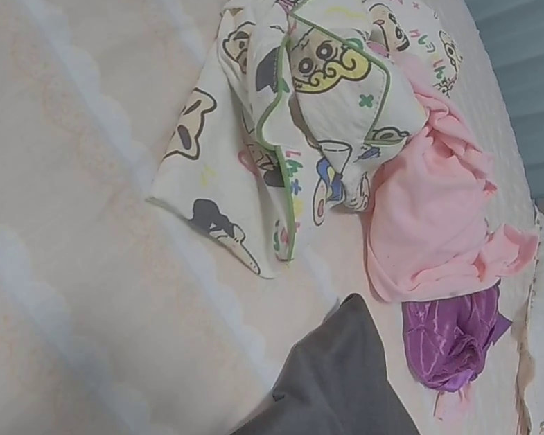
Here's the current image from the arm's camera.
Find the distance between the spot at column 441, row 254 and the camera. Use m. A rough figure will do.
About 0.29 m.

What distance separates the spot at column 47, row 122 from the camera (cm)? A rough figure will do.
About 14 cm.

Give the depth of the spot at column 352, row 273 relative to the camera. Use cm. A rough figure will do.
About 28 cm.

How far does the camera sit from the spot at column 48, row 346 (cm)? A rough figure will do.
About 12 cm.

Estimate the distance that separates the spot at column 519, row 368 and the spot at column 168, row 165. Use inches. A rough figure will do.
About 35 in.

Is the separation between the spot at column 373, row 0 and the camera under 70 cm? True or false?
True.

